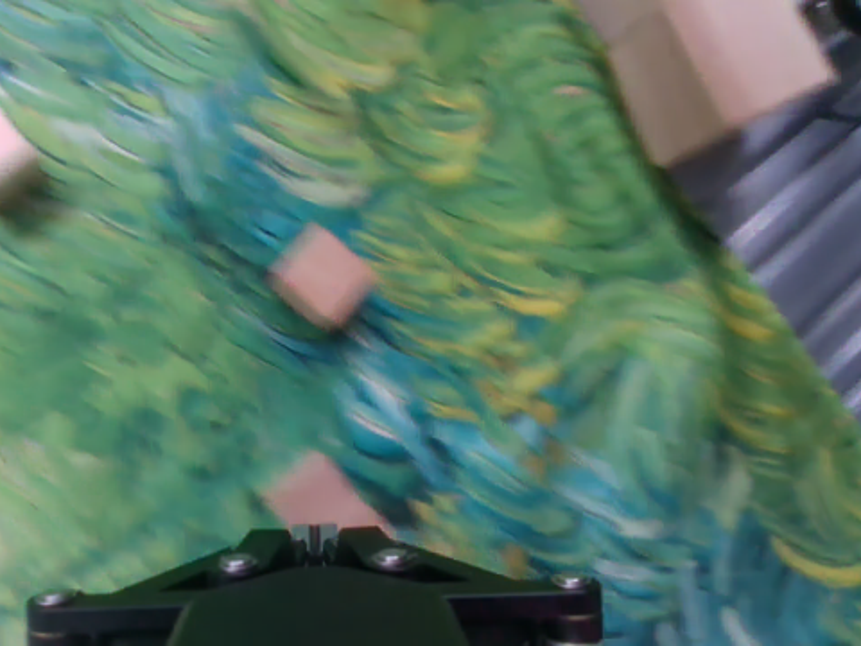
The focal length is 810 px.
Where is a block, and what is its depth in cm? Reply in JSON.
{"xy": [321, 279], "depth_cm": 33.8}
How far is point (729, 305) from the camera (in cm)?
40.1
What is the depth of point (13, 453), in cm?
33.4
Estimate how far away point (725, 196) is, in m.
0.409
